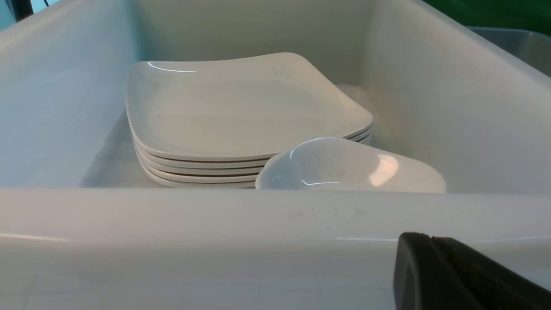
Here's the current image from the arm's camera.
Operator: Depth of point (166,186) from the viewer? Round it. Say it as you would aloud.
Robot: Fourteen inches.
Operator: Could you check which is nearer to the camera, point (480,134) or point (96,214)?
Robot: Point (96,214).
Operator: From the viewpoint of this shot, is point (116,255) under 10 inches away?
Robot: Yes.
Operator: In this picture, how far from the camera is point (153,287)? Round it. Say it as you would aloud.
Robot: Five inches.
